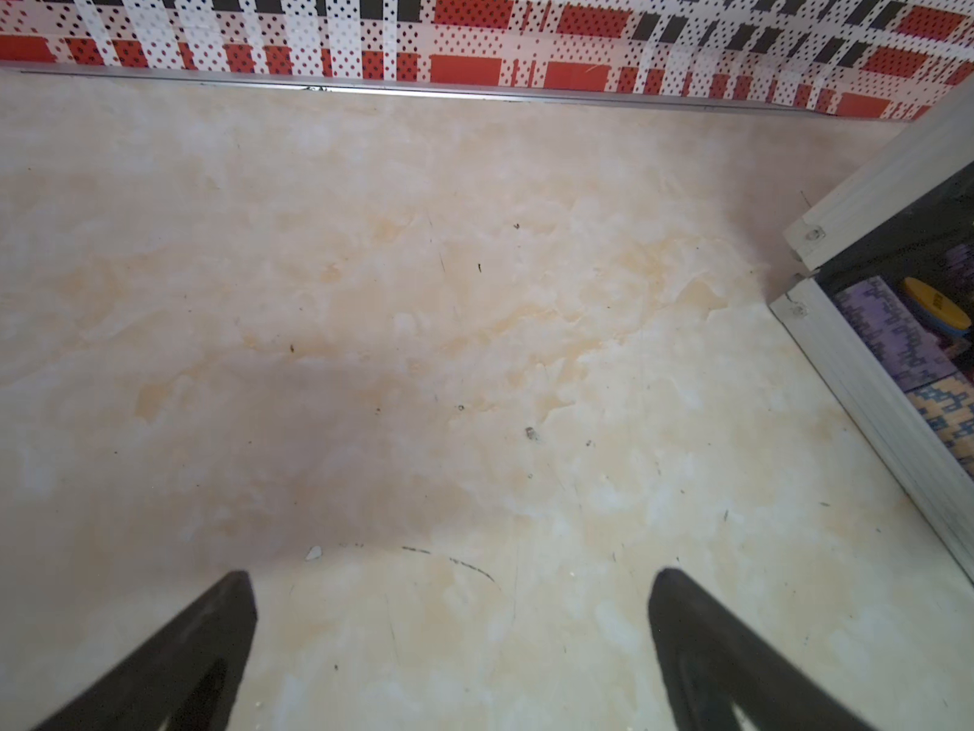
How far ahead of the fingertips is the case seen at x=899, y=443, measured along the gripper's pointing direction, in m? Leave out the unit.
0.143
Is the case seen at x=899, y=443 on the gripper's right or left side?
right
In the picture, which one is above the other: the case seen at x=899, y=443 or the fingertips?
the case seen at x=899, y=443
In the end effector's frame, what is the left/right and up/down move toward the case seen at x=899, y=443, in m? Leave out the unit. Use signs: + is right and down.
[0.283, 0.070]
